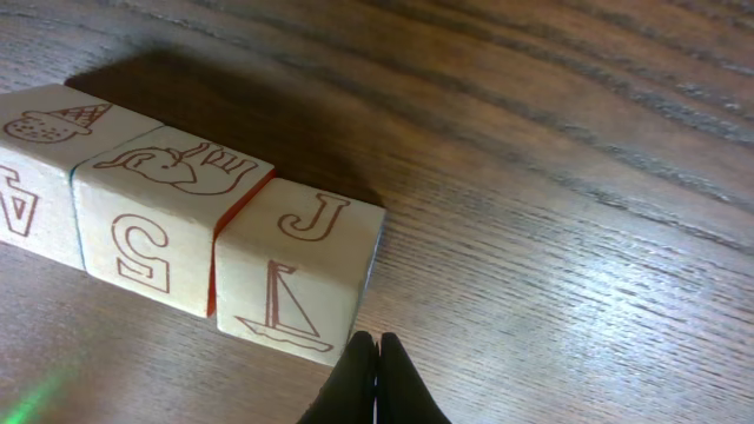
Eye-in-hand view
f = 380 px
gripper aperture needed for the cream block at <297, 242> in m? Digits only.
0.031

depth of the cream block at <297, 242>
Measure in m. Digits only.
0.080

